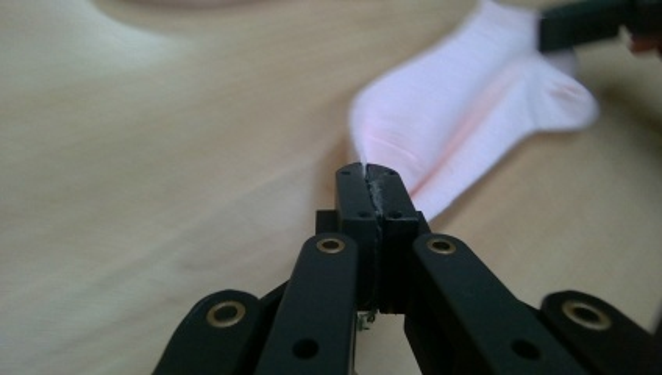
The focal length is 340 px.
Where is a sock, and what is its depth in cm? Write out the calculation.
Position in the image: (452, 108)
Endpoints: (424, 52), (502, 156)
Size in pixels = √((502 - 424)² + (156 - 52)²) = 130 px
Physical size ≈ 6.9 cm
Depth = focal length · physical size / size in pixels = 340 · 6.9 / 130 = 18.0 cm
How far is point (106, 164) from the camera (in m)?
0.112
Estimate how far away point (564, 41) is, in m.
0.199
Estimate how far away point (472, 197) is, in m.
0.153
